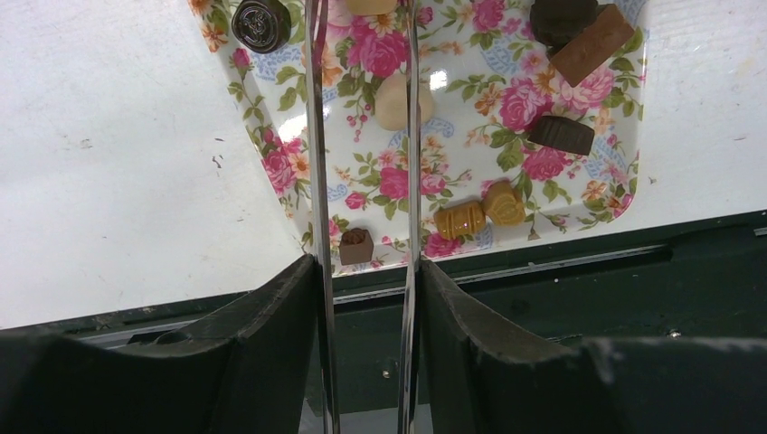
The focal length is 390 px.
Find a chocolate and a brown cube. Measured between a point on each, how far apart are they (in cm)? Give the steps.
Chocolate: pixel (557, 133), depth ~ 21.0 cm
Brown cube: pixel (355, 249), depth ~ 26.0 cm
Gap in the image plane ~ 13.0 cm
Depth gap = 26.0 - 21.0 = 5.0 cm
Total distance = sqrt(gap in the image plane**2 + depth gap**2) = sqrt(13.0**2 + 5.0**2) = 13.9 cm
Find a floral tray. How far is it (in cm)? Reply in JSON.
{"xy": [488, 74], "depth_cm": 21.4}
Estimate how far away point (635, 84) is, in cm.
20.4
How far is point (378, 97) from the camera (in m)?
0.216
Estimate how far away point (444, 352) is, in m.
0.081
